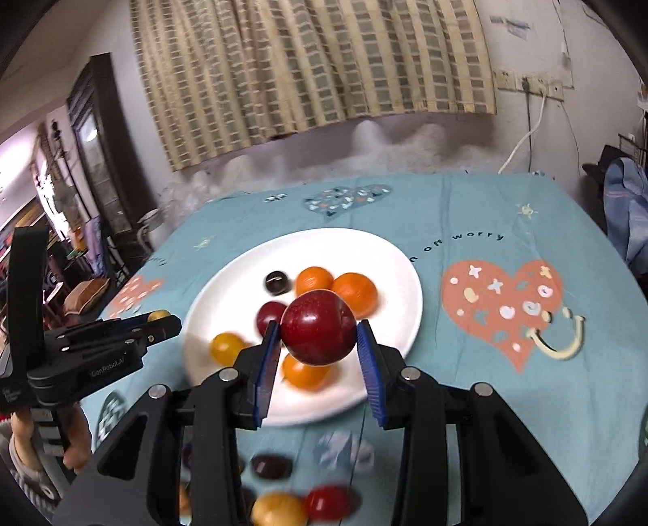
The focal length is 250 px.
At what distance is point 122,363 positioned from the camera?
0.102 meters

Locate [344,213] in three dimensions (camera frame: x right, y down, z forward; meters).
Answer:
(0.038, -0.082, 0.397)

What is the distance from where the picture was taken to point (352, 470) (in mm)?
132

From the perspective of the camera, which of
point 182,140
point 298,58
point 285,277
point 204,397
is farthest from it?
point 182,140

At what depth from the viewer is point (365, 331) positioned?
0.354 ft

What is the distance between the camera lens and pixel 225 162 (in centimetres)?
108.1

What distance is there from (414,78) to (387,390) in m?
0.924

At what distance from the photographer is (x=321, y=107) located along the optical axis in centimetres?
72.1

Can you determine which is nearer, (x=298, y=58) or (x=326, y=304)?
(x=326, y=304)

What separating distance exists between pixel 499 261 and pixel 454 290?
0.251 feet

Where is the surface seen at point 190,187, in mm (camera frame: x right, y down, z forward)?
(-681, -401, 1126)

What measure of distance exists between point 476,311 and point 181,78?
129.7 centimetres

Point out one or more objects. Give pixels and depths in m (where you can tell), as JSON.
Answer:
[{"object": "red plum", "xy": [318, 328], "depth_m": 0.109}, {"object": "white plate", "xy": [388, 259], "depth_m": 0.267}, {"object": "dark plum", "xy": [276, 282], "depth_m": 0.288}, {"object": "yellow fruit", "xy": [280, 510]}]

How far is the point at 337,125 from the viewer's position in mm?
862

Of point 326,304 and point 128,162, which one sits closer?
point 326,304

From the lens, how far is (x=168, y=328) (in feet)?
0.564

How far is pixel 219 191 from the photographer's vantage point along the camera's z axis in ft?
3.929

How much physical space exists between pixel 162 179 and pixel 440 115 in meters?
1.502
